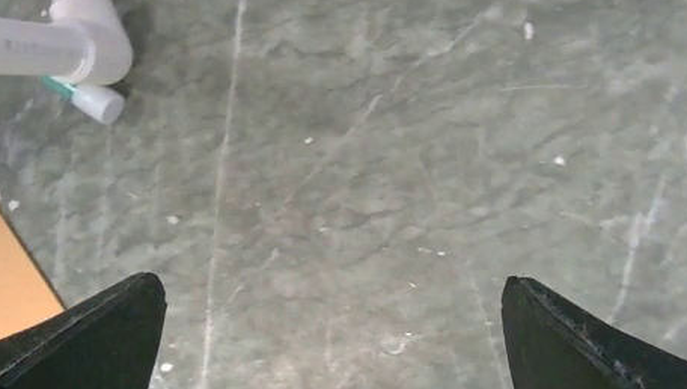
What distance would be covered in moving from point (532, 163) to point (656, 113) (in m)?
0.06

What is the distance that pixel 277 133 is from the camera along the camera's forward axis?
0.37m

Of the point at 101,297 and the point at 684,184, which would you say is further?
the point at 684,184

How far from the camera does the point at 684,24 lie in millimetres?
313

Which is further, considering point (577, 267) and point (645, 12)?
point (577, 267)

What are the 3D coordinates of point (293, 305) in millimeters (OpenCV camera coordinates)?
(-30, 65, 385)

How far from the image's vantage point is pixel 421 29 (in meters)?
0.34

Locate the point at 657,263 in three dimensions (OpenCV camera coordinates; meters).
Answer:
(0.162, 0.035, 0.332)

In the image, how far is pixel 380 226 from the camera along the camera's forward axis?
0.36m

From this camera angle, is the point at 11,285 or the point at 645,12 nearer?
the point at 645,12

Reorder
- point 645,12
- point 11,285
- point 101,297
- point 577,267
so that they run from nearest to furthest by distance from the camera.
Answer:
point 101,297 < point 645,12 < point 577,267 < point 11,285

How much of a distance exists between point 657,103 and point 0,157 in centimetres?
38.6

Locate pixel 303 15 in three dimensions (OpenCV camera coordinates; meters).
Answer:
(-0.021, -0.097, 0.357)

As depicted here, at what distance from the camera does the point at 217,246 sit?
391mm

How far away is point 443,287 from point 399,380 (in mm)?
63

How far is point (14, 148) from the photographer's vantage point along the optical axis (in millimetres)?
414

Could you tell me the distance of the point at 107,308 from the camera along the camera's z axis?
0.12 meters

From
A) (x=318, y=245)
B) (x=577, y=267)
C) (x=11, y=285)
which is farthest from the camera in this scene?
(x=11, y=285)

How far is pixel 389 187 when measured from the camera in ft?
1.18

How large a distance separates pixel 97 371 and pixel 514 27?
0.28m

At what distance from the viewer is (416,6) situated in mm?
342

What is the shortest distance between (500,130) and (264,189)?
5.37 inches

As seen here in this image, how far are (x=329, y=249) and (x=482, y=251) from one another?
8.6 cm
